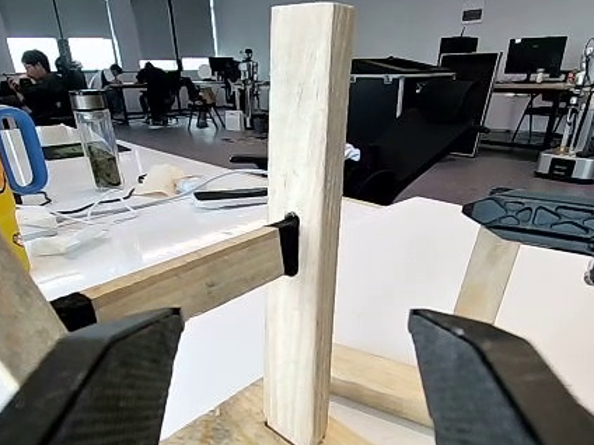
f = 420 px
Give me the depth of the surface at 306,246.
20.8 centimeters

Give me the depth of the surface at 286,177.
21.2 centimeters

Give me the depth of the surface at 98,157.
87.1 centimeters

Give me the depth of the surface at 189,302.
16.6 centimeters

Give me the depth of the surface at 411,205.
71.6 centimeters

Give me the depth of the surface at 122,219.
70.9 centimeters

